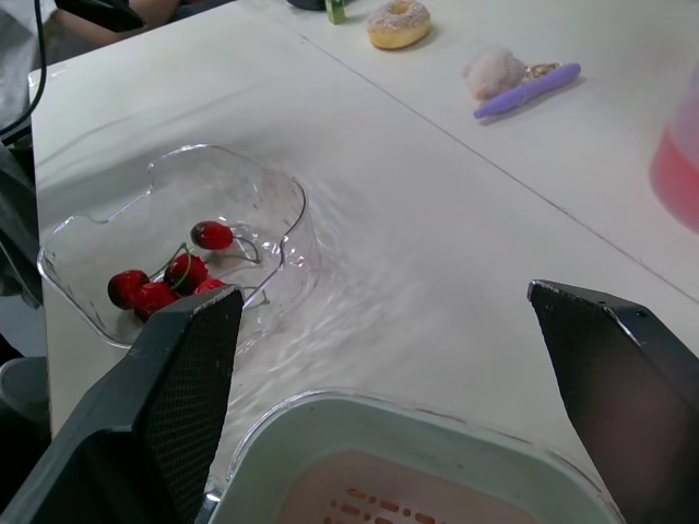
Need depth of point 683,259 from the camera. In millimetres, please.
284 mm
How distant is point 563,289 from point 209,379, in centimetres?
7.4 cm
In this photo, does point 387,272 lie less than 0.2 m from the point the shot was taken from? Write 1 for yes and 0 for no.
0
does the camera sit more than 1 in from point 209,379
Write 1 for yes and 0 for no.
1
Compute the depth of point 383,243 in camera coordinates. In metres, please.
0.332 m
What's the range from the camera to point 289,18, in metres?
0.662 m
